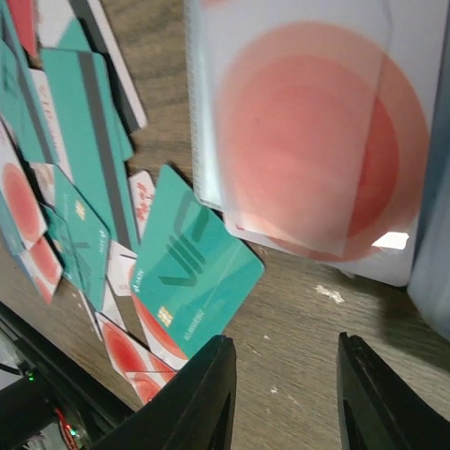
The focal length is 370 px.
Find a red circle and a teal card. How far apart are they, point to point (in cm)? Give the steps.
Red circle: at (22, 203), depth ≈ 24.0 cm
Teal card: at (198, 272), depth ≈ 14.4 cm
Gap in the image plane ≈ 14.2 cm
Depth gap = 24.0 - 14.4 = 9.6 cm
Total distance = sqrt(gap in the image plane^2 + depth gap^2) = sqrt(14.2^2 + 9.6^2) = 17.1 cm
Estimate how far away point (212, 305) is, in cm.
14.6
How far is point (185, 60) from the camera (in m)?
0.110
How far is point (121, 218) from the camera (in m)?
0.168
